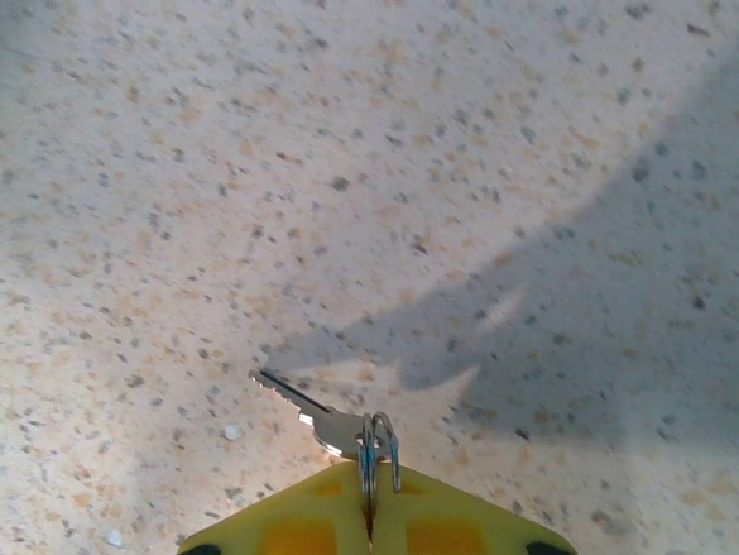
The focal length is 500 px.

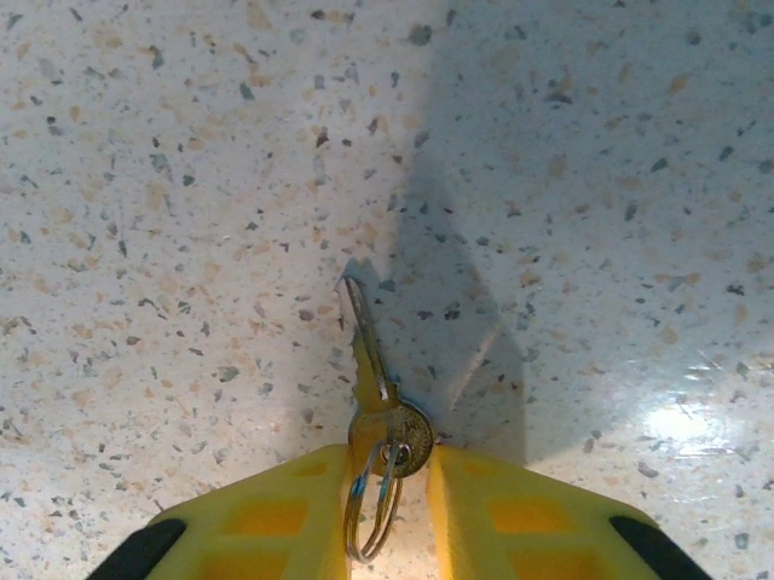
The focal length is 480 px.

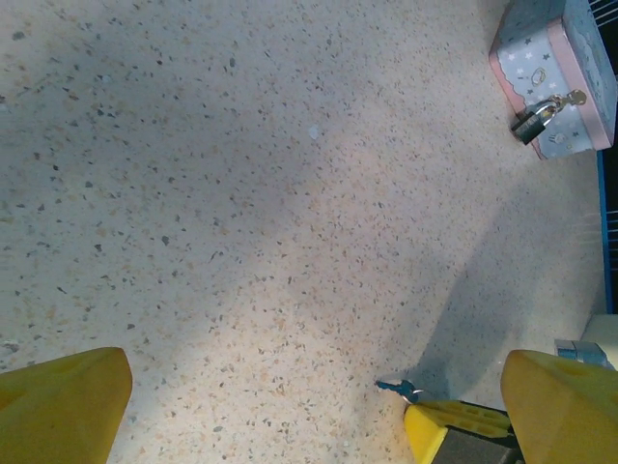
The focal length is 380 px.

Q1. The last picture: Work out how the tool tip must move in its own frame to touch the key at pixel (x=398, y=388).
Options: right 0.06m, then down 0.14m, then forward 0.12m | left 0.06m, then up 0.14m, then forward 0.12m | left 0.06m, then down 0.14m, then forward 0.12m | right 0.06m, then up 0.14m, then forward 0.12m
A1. right 0.06m, then down 0.14m, then forward 0.12m

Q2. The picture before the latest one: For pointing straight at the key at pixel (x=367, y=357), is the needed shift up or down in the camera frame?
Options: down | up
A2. up

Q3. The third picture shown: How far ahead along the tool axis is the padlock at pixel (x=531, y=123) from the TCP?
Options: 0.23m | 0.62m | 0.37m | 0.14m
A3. 0.37m

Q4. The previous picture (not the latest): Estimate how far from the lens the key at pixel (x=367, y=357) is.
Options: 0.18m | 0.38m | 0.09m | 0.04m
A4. 0.09m

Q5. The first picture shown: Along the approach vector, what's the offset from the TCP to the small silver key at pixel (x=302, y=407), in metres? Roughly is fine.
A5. 0.02m

